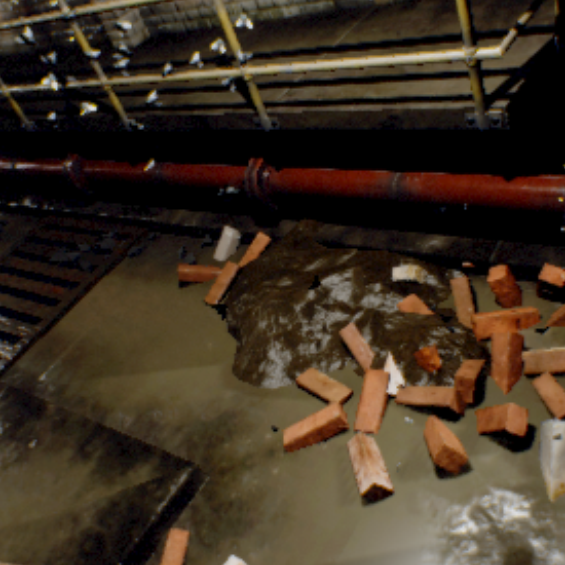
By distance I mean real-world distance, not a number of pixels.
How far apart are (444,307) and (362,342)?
508 mm

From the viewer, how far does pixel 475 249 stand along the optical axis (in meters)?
3.60

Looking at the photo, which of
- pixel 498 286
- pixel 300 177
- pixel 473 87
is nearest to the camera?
pixel 473 87

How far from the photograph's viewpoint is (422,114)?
3.20 metres

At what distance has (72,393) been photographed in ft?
13.4

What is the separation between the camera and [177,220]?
5.05 m

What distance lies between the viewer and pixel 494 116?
2.98 meters

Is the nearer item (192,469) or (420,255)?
(192,469)

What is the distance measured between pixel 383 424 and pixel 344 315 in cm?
77

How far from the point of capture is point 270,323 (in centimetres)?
367

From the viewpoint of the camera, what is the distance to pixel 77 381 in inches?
164

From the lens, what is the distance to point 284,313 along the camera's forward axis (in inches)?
145

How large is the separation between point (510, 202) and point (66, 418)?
2.67 meters

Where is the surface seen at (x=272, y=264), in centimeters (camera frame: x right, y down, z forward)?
(-6, -11, 420)

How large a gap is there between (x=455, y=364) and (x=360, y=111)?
54.0 inches

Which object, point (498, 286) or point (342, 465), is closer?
point (342, 465)

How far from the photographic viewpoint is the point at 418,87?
11.1 ft

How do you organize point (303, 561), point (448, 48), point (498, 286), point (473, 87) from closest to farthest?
1. point (303, 561)
2. point (473, 87)
3. point (498, 286)
4. point (448, 48)

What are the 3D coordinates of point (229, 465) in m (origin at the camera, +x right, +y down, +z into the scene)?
(-0.26, 0.90, 3.22)

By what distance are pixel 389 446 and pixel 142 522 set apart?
3.83ft

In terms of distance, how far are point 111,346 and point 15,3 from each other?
170 inches

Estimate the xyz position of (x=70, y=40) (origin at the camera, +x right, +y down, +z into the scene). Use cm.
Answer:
(-210, -241, 666)

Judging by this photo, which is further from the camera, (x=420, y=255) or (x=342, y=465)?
(x=420, y=255)
